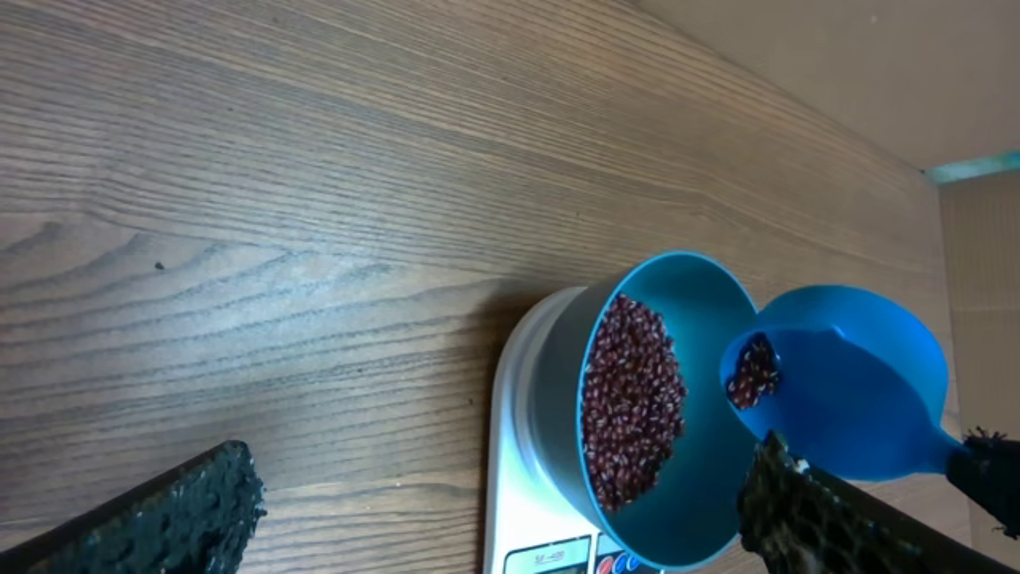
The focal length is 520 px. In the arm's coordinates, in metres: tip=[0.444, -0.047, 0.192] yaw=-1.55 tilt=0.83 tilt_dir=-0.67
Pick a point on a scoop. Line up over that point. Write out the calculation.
Scoop: at (843, 391)
Where the gripper would land: (282, 402)
Gap right in the image: about 0.190 m
Gap up in the image: about 0.008 m
Image right, in the arm's axes = (cos(yaw), sin(yaw)) = (cos(-1.55), sin(-1.55)) = (0.021, -1.000)
Image up, in the arm's axes = (-sin(yaw), cos(yaw)) = (1.000, 0.021)
Move = gap right * image right + gap up * image up = 0.190 * (0.021, -1.000) + 0.008 * (1.000, 0.021) = (0.012, -0.190) m
New position = tip + move = (0.444, -0.047) + (0.012, -0.190) = (0.456, -0.237) m
Distance to move = sqrt(0.012^2 + (-0.190)^2) = 0.190 m
Lined up before the move (within 0.02 m)? 0.190 >= 0.02, so no
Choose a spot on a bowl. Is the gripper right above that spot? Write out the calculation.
Bowl: at (700, 477)
Where the gripper would land: (282, 402)
Gap right in the image: about 0.241 m
Gap up in the image: about -0.052 m
Image right, in the arm's axes = (cos(yaw), sin(yaw)) = (cos(-1.55), sin(-1.55)) = (0.021, -1.000)
Image up, in the arm's axes = (-sin(yaw), cos(yaw)) = (1.000, 0.021)
Move = gap right * image right + gap up * image up = 0.241 * (0.021, -1.000) + (-0.052) * (1.000, 0.021) = (-0.047, -0.242) m
New position = tip + move = (0.444, -0.047) + (-0.047, -0.242) = (0.397, -0.289) m
Distance to move = sqrt((-0.047)^2 + (-0.242)^2) = 0.247 m
Lined up (within 0.02 m)? 0.247 >= 0.02, so no
